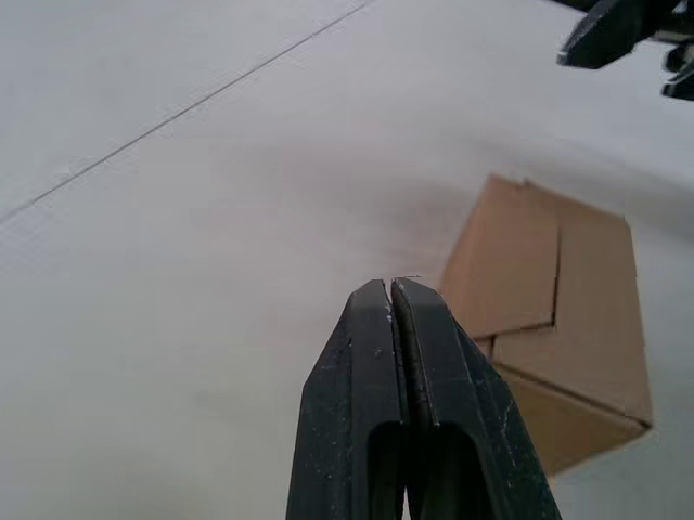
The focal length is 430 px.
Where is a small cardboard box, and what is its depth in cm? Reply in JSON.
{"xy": [538, 284], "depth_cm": 15.8}
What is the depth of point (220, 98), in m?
0.33
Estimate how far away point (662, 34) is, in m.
0.20
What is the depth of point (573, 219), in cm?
18.9
